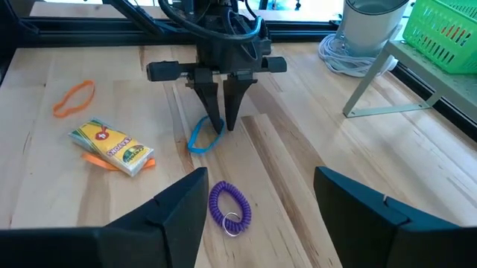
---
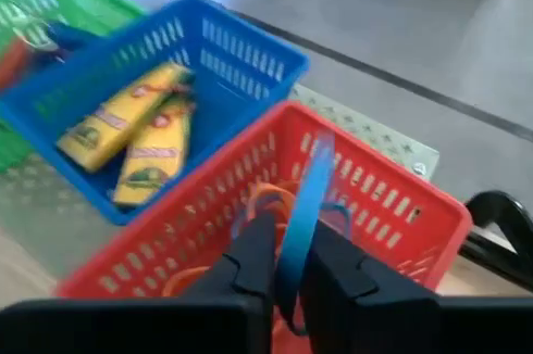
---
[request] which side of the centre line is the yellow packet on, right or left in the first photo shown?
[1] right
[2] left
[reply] [2] left
